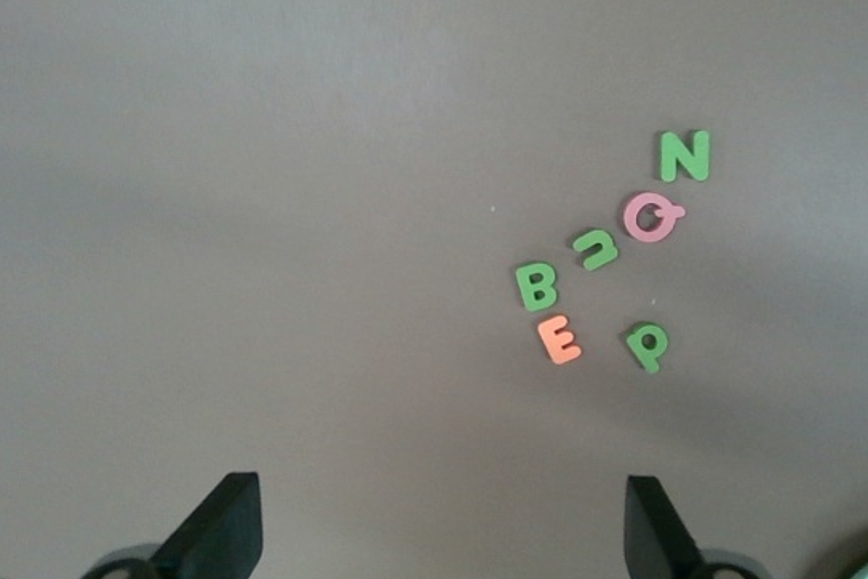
Q1. How far ahead, along the approach direction, is the small green letter at pixel <534, 277> from the gripper fingers, in inches?
A1. ~10.5 inches

Q2. sideways + vertical offset from gripper axis to the small green letter at pixel <534, 277>
Give it in inches.
A2. Right by 1.8 inches / up by 1.5 inches

